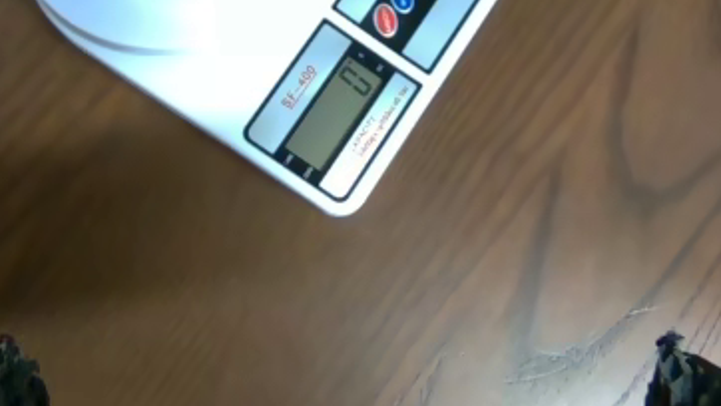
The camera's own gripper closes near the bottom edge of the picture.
Operator: From the fingertips, how far forward (along the gripper axis) is the white digital scale located at <299, 52> in mm?
Robot: approx. 216 mm
Operator: The white digital scale located at <299, 52>, relative to the gripper: left side or right side?
Robot: left
